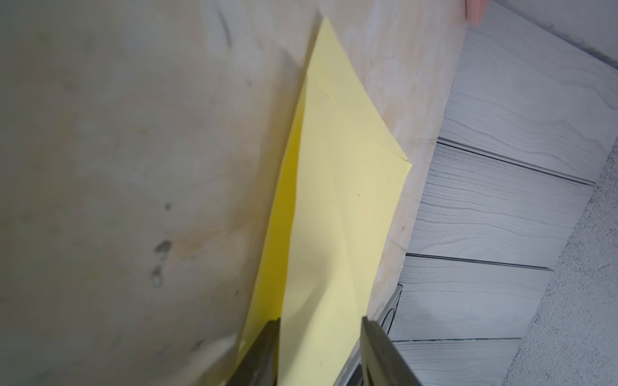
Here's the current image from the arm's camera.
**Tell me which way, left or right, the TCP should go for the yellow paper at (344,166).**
right

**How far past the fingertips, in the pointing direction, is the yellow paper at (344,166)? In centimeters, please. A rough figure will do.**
5

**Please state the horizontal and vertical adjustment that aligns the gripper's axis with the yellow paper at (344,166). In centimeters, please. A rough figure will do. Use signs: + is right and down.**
[2, -5]

